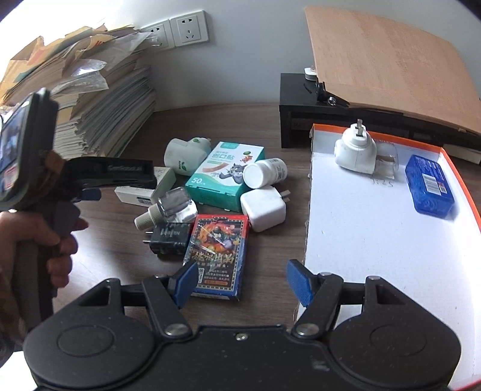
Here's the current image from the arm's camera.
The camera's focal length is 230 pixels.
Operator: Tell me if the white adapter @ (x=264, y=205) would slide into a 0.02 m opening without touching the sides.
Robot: no
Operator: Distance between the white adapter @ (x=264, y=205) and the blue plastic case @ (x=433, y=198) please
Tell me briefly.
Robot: Close to 0.215 m.
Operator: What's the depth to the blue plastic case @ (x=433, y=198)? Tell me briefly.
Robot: Maybe 0.202 m.
